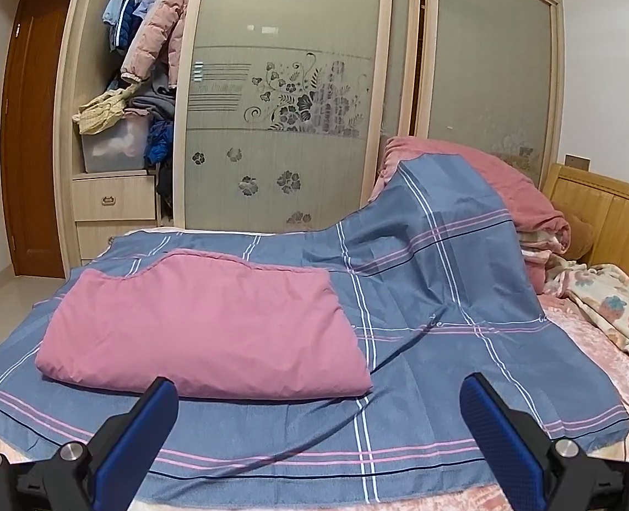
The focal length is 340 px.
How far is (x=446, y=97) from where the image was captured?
1195 mm

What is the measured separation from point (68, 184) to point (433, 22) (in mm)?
1616

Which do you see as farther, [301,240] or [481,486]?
[301,240]

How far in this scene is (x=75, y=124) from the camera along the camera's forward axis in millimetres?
1079

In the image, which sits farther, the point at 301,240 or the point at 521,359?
the point at 301,240

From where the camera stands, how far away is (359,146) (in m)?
1.235

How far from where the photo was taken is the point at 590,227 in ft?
3.257

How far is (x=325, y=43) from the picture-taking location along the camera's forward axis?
1.076 metres

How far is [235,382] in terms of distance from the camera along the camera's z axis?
1.326 feet

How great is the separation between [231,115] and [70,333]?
94.7cm

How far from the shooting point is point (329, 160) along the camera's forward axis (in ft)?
4.075

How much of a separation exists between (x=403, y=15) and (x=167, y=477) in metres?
1.524

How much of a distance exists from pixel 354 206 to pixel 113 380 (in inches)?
42.99

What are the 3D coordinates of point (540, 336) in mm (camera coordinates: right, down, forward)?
(499, 168, 614)

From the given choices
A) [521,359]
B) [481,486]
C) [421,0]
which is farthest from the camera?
[421,0]

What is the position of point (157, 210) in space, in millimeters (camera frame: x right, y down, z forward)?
(-625, -190, 1254)

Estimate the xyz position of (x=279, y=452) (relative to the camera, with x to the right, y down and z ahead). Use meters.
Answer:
(-0.041, 0.220, 0.336)

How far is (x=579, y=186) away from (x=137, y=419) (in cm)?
160.0

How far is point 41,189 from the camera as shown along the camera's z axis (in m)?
1.490

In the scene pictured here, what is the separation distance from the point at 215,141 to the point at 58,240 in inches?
50.87

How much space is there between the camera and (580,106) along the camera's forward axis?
1080 mm

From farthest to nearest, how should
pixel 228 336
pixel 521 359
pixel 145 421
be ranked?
pixel 521 359 → pixel 228 336 → pixel 145 421

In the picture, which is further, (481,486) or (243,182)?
(243,182)
